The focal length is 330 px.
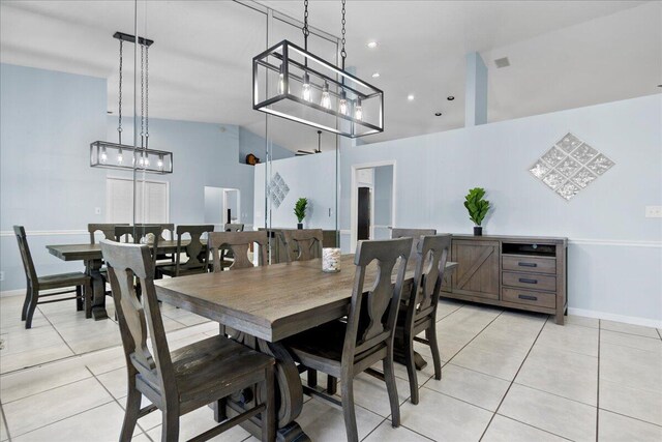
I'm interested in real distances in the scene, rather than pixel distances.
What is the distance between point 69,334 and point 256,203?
6.40 feet

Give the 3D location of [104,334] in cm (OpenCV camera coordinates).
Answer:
(-194, 98, 279)

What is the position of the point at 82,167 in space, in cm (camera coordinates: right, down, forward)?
(-188, -41, 246)

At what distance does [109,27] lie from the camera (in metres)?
2.85

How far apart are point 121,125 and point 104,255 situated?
5.79 ft

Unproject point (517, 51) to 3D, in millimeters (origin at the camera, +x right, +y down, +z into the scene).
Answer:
(2667, -2424, 4645)

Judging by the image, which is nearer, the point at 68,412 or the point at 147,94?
the point at 68,412

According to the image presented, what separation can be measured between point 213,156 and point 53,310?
1.91 m

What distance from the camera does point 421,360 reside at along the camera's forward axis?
2475mm

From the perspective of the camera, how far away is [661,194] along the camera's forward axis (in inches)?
129

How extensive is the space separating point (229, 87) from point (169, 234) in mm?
1901

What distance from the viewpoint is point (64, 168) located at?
7.93ft

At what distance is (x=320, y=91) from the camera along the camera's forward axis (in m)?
2.70

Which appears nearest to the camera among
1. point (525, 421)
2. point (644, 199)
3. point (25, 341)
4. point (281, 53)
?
point (525, 421)

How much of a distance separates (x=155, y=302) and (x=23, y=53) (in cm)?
243

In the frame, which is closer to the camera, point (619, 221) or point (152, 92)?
point (152, 92)

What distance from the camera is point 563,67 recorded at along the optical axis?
16.3ft

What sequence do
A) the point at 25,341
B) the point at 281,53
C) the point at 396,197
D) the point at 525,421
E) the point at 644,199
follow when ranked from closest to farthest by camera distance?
the point at 525,421
the point at 281,53
the point at 25,341
the point at 644,199
the point at 396,197

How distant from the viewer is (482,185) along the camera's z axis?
438 centimetres

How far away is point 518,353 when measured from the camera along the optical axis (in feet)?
8.89

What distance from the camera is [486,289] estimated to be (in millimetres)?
3855

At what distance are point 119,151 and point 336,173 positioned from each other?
3.39m

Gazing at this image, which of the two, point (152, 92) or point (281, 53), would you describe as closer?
point (281, 53)
